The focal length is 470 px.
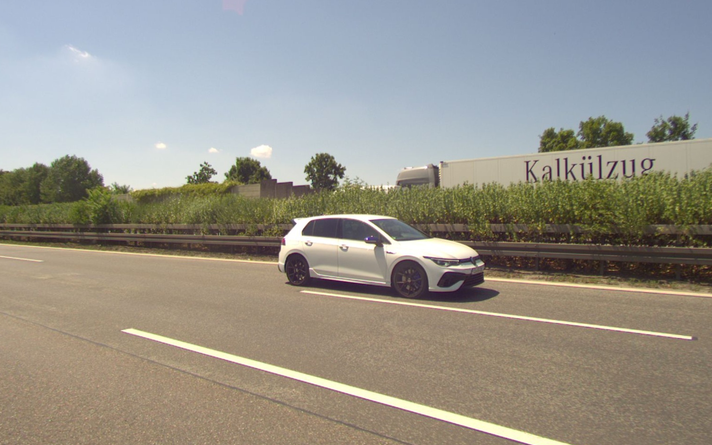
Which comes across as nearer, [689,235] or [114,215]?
[689,235]

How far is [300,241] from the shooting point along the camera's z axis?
974 centimetres

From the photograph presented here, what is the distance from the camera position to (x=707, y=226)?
9309 millimetres

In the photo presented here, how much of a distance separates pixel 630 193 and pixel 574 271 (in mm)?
1944

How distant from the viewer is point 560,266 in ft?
36.5

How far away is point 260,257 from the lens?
10.2 metres

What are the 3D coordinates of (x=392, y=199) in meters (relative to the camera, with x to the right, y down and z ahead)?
(1.06, -0.65, 13.85)

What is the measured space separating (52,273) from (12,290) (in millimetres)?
3109

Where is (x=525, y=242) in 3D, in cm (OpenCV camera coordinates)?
(380, 44, 1088)

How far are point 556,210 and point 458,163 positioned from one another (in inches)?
531

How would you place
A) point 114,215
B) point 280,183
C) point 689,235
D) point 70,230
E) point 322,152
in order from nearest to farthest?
point 689,235, point 114,215, point 70,230, point 280,183, point 322,152

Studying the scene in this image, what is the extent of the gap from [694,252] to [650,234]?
81 centimetres

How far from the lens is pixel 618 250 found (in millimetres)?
9989

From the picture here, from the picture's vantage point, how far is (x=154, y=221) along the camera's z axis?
1998 centimetres

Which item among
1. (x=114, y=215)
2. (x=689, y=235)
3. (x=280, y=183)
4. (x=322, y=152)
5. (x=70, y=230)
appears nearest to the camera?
(x=689, y=235)

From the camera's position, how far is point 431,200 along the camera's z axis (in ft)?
41.5

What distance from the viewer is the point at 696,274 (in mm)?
9612

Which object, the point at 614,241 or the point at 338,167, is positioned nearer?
the point at 614,241

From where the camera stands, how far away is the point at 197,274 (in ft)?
37.4

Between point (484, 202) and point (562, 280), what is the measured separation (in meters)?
2.64

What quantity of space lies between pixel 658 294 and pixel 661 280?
1271 mm

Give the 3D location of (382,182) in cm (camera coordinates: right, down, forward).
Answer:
(81, -122, 1488)

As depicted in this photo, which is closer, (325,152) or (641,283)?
(641,283)
